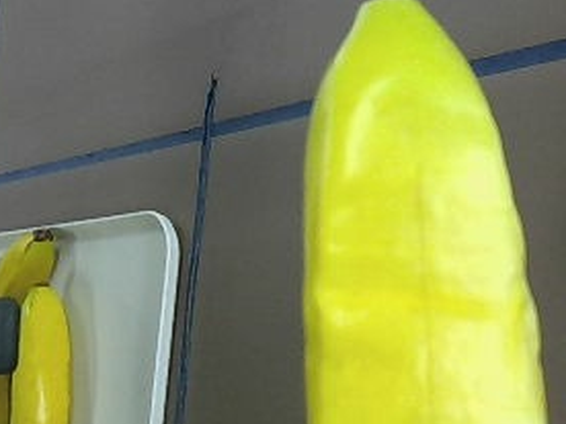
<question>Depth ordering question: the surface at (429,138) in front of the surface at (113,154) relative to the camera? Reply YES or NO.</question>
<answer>YES.</answer>
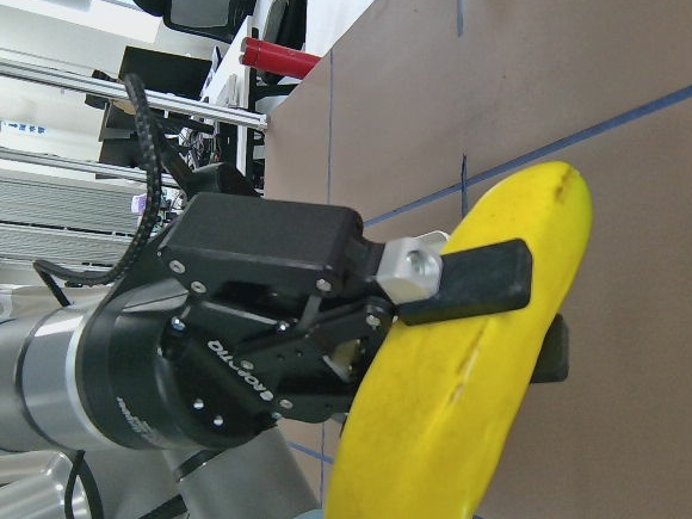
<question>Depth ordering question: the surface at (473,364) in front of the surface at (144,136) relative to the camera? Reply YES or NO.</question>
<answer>YES.</answer>
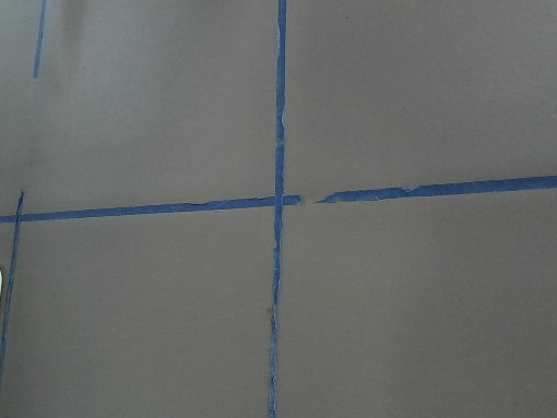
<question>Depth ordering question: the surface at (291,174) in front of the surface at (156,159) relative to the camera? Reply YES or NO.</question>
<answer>YES.</answer>
